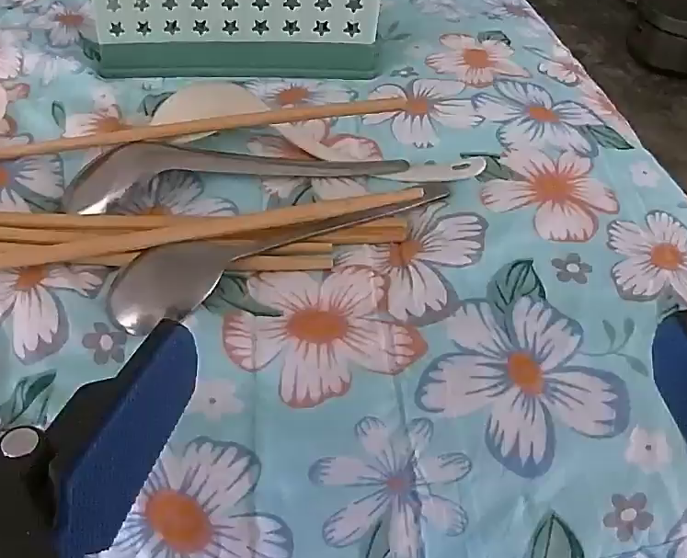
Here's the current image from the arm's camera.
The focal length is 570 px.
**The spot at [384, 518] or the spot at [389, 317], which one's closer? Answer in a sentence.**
The spot at [384, 518] is in front.

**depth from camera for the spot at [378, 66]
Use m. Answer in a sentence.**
It's 0.346 m away.

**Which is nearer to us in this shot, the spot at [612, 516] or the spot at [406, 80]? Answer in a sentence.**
The closer one is the spot at [612, 516].

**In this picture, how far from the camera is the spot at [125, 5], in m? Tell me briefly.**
Somewhere near 0.292 m.

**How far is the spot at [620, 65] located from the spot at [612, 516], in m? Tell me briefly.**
roughly 1.567 m

